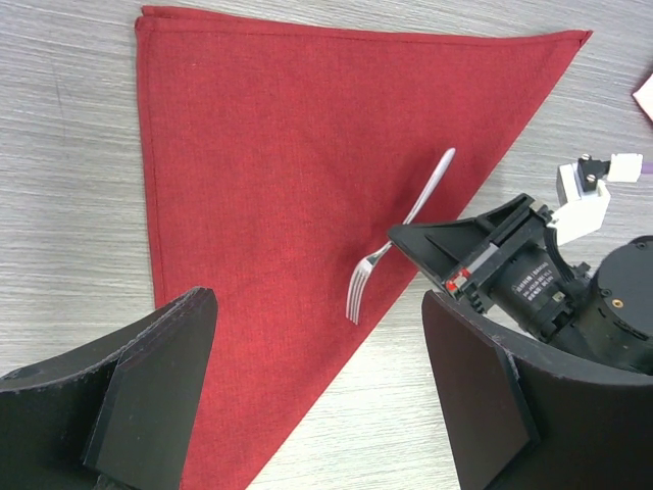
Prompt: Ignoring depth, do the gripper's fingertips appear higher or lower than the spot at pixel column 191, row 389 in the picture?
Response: In the picture, the gripper's fingertips appear higher than the spot at pixel column 191, row 389.

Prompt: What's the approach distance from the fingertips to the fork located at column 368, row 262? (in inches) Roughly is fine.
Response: Looks like 6 in.

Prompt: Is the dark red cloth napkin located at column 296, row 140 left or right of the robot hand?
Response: Pretty sure it's left.

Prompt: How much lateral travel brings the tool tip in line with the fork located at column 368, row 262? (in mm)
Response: 45 mm to the right, approximately.

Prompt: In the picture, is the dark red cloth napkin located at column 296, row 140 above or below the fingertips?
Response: The dark red cloth napkin located at column 296, row 140 appears above the fingertips in the picture.

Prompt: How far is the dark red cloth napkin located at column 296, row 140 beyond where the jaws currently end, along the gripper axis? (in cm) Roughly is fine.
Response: 24 cm in the pointing direction.

